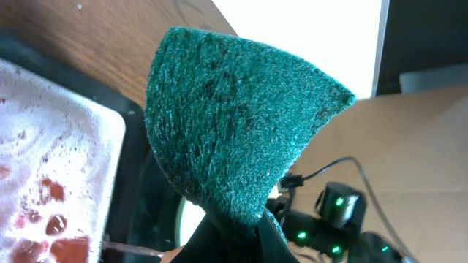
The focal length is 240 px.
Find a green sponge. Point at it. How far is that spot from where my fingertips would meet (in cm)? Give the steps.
Where the fingertips would meet: at (233, 216), depth ~ 9.5 cm
Green sponge: at (243, 101), depth ~ 7.2 cm
Forward = object depth - fingertip depth = 7.2 - 9.5 = -2.3 cm
Right of the fingertips ~ 0.3 cm
Down from the fingertips ~ -4.3 cm
Distance = sqrt(forward**2 + right**2 + down**2) = sqrt((-2.3)**2 + 0.3**2 + (-4.3)**2) = 4.9 cm
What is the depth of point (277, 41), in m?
0.685
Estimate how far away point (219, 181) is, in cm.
7.3
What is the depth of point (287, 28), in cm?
63.8
